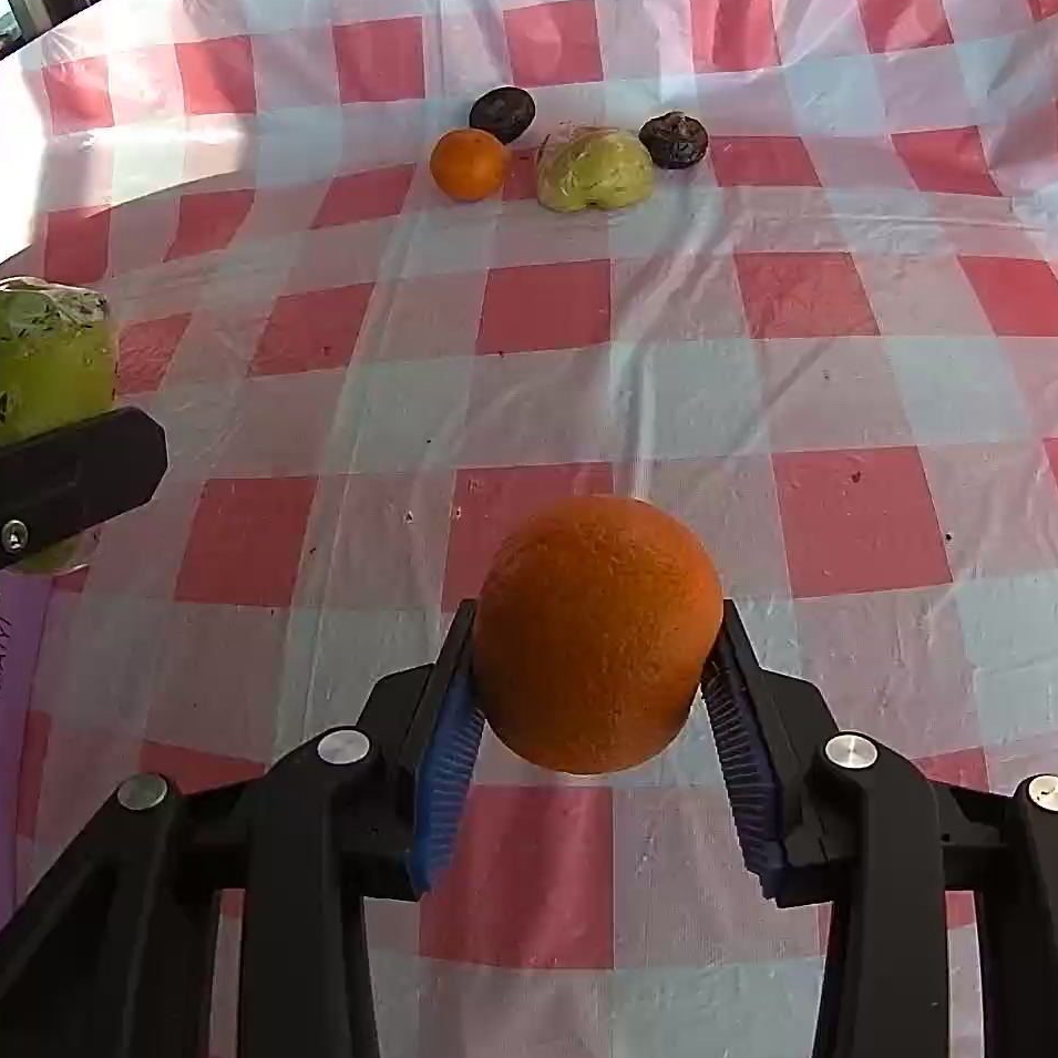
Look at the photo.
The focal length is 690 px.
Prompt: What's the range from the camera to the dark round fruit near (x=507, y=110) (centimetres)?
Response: 35.8 cm

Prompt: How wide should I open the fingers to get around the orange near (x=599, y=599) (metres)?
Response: 0.035 m

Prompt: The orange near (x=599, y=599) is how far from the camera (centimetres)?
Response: 9.5 cm

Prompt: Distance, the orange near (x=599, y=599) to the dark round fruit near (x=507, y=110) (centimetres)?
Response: 34.6 cm

